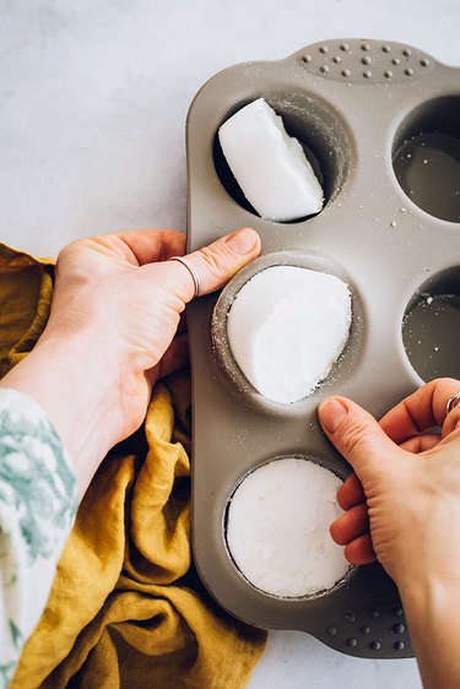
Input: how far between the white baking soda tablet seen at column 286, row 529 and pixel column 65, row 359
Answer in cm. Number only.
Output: 13.3
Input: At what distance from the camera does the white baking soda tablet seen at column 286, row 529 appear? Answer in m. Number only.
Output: 0.510
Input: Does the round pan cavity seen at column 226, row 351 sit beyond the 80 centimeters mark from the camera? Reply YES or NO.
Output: NO
